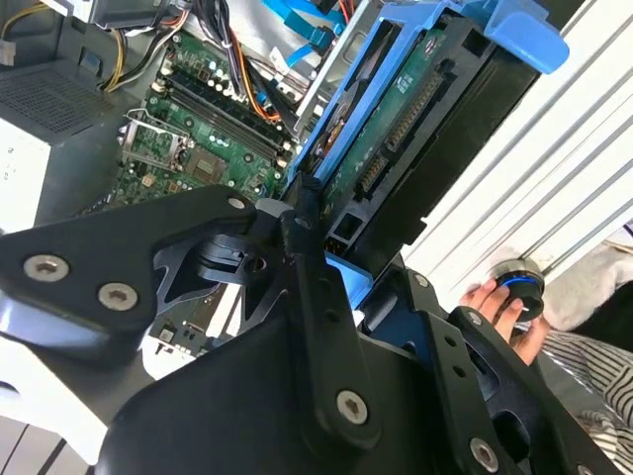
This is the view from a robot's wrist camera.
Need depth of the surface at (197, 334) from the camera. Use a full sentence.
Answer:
The surface at (197, 334) appears at a camera distance of 17.0 in.
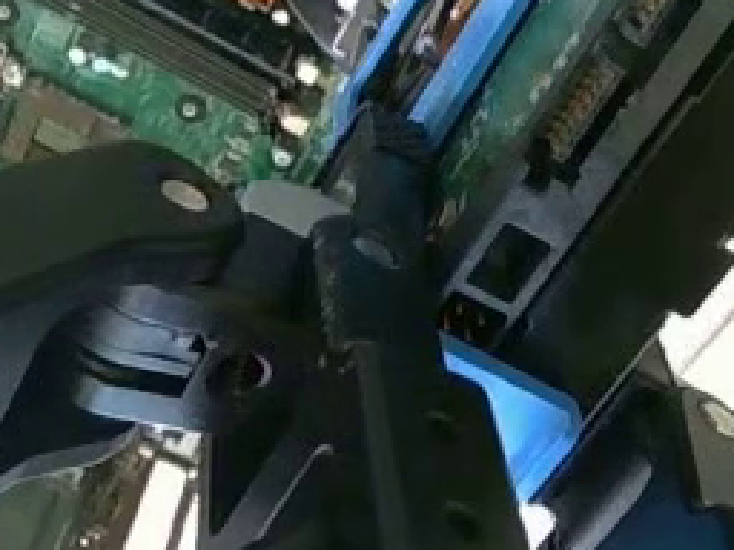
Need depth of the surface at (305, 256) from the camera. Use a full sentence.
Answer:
The surface at (305, 256) appears at a camera distance of 4.7 in.
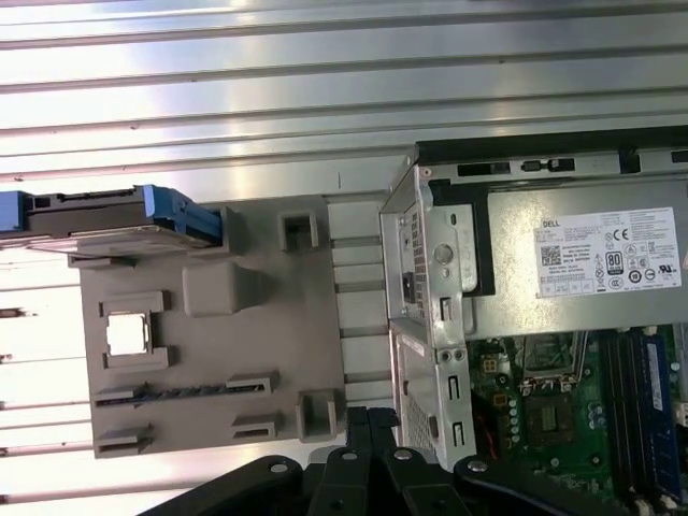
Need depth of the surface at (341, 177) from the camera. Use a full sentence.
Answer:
The surface at (341, 177) appears at a camera distance of 15.0 in.
